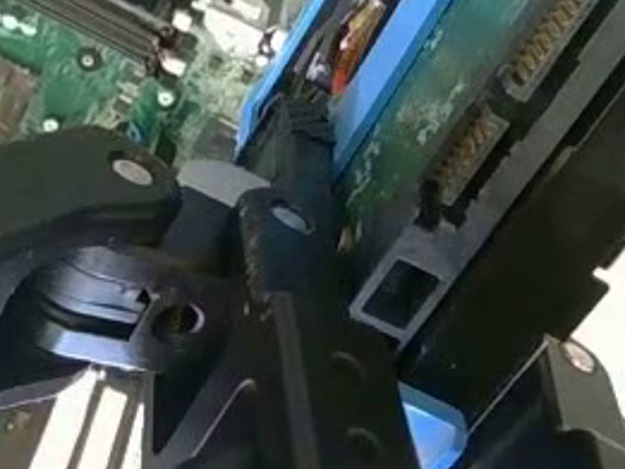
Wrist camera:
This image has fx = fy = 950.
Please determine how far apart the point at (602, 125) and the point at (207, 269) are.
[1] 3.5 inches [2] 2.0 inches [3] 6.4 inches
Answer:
[2] 2.0 inches
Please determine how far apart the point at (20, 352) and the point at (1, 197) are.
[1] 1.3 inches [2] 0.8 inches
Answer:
[2] 0.8 inches
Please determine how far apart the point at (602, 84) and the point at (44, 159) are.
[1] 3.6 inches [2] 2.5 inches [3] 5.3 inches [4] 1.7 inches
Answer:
[2] 2.5 inches
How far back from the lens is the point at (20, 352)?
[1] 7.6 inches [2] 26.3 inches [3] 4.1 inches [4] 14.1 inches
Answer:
[3] 4.1 inches
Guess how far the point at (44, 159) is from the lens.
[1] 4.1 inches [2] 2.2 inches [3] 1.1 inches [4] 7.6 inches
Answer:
[1] 4.1 inches
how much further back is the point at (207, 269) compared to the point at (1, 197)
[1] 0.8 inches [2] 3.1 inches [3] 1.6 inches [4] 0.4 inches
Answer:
[1] 0.8 inches
